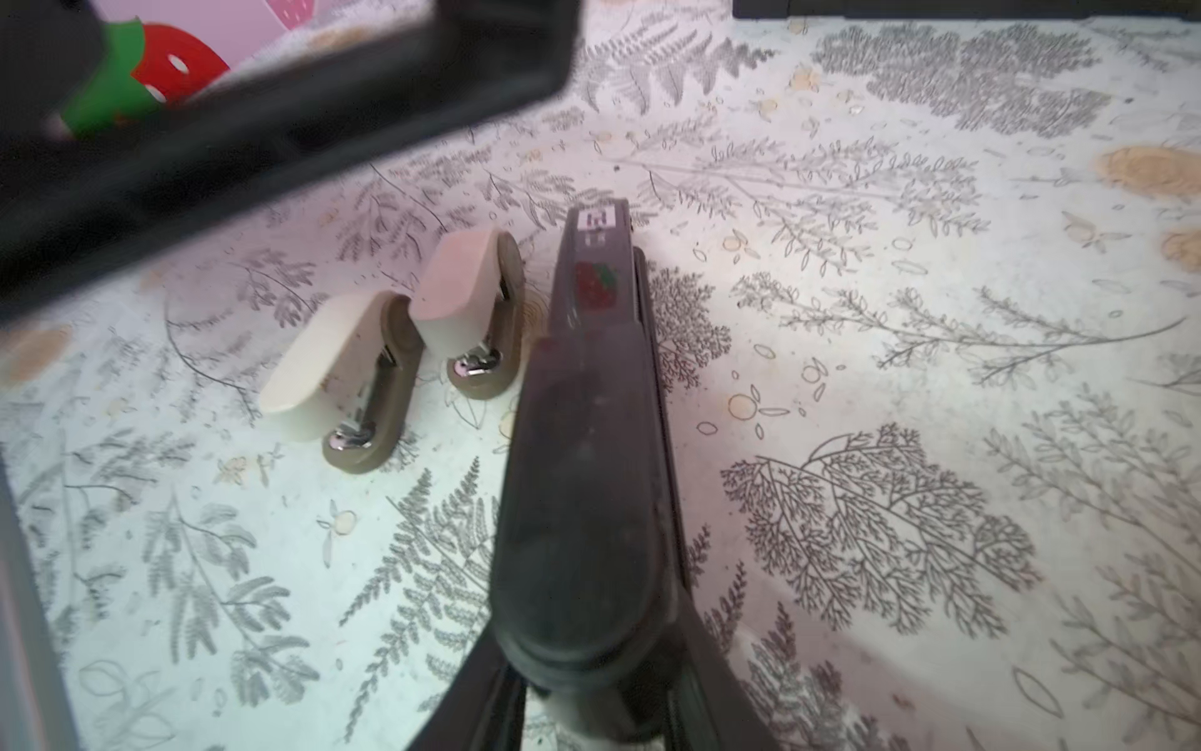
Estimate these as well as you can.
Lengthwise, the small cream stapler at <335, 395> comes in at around 61 mm.
